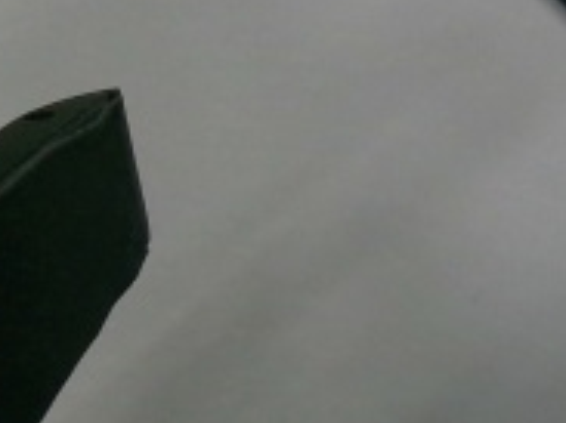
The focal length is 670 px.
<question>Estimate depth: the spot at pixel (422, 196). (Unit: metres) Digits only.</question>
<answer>0.159</answer>
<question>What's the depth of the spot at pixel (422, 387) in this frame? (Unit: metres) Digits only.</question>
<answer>0.153</answer>
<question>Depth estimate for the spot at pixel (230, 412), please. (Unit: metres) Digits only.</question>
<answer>0.156</answer>
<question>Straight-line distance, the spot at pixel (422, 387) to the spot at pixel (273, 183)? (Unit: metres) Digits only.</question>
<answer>0.059</answer>
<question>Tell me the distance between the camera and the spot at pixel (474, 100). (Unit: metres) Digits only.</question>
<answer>0.162</answer>
